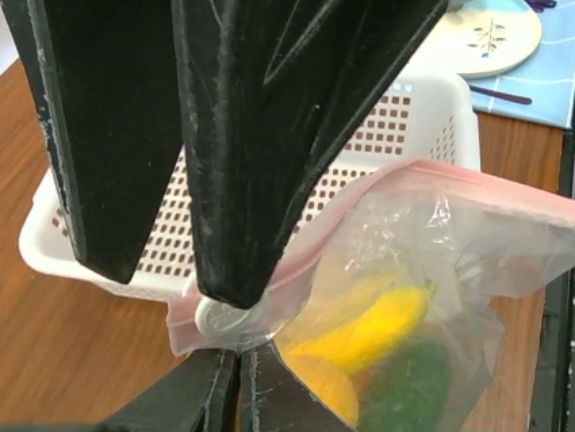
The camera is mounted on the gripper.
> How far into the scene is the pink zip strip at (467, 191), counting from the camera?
Approx. 0.212m
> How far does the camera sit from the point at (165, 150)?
Approx. 0.117m
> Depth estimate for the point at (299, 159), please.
Approx. 0.099m
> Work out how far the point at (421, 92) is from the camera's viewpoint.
Approx. 0.507m
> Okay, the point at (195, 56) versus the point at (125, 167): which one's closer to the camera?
The point at (195, 56)
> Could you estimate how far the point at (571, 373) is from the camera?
Approx. 0.423m
